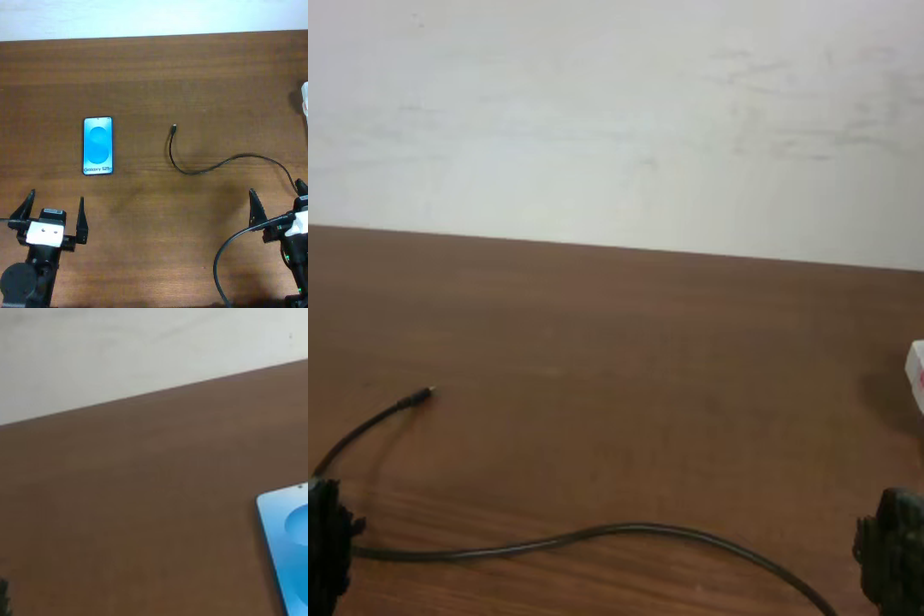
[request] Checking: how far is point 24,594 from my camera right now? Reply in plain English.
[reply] Around 15.2 inches.
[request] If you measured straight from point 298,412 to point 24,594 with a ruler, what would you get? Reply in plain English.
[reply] About 11.7 inches, straight-line.
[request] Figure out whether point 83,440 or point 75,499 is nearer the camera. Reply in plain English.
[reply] Point 75,499 is nearer.
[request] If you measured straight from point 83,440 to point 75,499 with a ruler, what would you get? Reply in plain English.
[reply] About 4.5 inches apart.
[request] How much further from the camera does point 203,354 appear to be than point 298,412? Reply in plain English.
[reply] 4.1 inches, approximately.
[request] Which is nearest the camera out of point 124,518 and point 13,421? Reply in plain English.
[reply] Point 124,518 is nearer the lens.
